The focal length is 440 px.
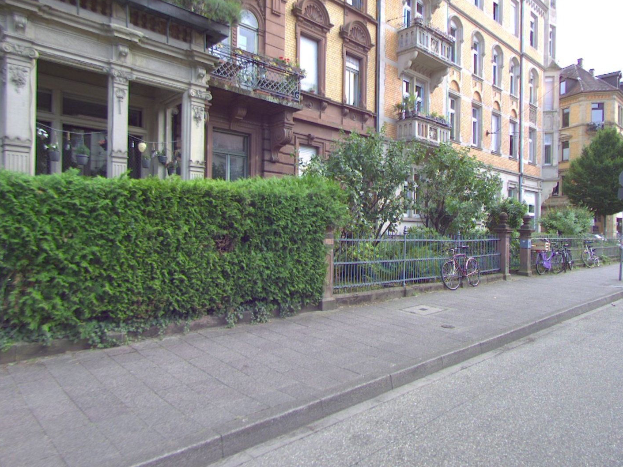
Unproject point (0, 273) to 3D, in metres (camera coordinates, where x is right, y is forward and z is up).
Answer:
(-3.21, 4.52, -0.40)

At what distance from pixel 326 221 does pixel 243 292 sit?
1.84 meters

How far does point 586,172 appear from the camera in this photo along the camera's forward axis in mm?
32132

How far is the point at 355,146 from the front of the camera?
35.5 feet

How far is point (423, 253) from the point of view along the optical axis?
10365 mm

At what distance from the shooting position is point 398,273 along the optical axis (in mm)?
9113

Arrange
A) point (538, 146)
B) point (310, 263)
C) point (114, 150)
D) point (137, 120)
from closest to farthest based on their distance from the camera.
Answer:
point (310, 263)
point (114, 150)
point (137, 120)
point (538, 146)

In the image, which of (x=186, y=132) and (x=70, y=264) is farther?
(x=186, y=132)

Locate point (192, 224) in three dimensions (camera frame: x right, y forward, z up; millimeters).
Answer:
(-1557, 5725, 122)

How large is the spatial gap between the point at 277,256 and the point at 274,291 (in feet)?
1.73

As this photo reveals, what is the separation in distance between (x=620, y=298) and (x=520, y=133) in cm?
1953

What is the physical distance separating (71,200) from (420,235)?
8.80 metres

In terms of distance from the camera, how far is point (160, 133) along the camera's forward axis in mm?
11329

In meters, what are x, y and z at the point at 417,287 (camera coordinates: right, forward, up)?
(2.28, 9.41, -1.11)

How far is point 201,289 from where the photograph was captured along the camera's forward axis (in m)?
5.91

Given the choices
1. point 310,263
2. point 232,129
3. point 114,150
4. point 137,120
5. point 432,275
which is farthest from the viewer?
point 232,129

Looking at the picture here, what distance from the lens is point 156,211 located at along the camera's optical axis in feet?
17.9

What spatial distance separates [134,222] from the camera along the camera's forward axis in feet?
17.2

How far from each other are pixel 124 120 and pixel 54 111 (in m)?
1.56

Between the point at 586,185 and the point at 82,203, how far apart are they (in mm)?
35847

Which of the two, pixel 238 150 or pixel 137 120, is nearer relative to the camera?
pixel 137 120

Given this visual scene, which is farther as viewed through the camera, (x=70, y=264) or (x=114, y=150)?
(x=114, y=150)

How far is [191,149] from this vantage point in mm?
10166
